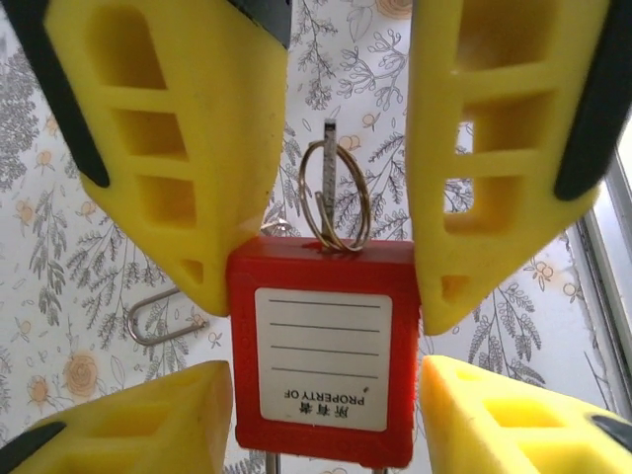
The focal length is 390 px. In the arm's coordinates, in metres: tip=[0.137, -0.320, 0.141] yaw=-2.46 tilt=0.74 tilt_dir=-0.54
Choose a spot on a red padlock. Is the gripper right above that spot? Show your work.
Red padlock: at (321, 336)
Spot straight below the gripper: (326, 378)
Offset right in the picture ≈ 0.005 m
Offset up in the picture ≈ 0.010 m
Picture right, in the arm's axes = (cos(yaw), sin(yaw)) = (cos(-2.46), sin(-2.46)) = (-0.777, -0.630)
Picture up, in the arm's axes = (-sin(yaw), cos(yaw)) = (0.630, -0.777)
Move = offset right × picture right + offset up × picture up = 0.005 × (-0.777, -0.630) + 0.010 × (0.630, -0.777) = (0.002, -0.011) m
Goal = tip + move = (0.137, -0.320) + (0.002, -0.011) = (0.139, -0.331) m
Length of the move = √(0.002² + (-0.011)²) = 0.011 m
Lined up (within 0.02 m)? 0.011 < 0.02, so yes
